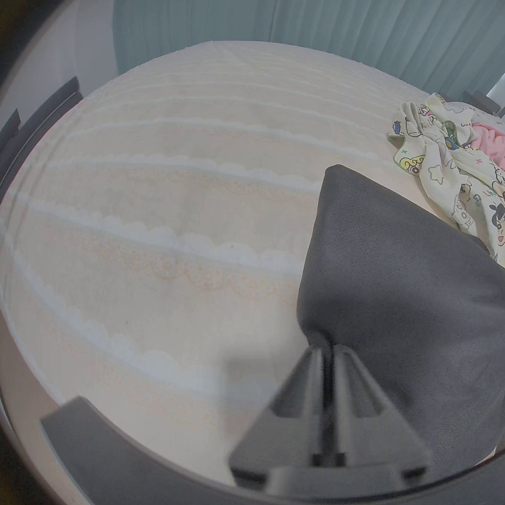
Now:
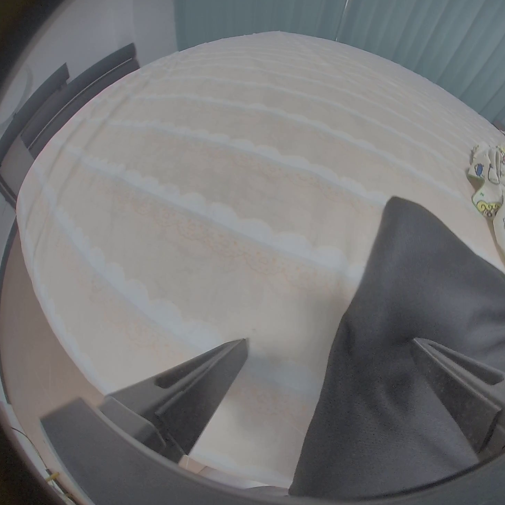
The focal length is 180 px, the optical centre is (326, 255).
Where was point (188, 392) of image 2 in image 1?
on the gripper
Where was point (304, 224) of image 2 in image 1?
[175, 217]
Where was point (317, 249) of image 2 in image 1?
[184, 238]
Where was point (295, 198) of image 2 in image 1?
[171, 194]
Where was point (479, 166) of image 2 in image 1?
[396, 123]
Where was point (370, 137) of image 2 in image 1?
[266, 120]
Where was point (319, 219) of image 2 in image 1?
[190, 208]
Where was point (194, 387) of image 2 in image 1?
on the gripper
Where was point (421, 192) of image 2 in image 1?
[318, 159]
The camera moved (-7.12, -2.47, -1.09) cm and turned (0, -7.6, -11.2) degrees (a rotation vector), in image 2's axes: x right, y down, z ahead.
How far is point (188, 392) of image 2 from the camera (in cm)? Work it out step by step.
In image 1: it moves with the camera, so can't triangulate
Depth ≈ 4.3 cm
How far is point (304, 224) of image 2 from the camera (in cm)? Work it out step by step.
In image 1: (175, 217)
Lens distortion: too large to triangulate
Depth ≈ 12.9 cm
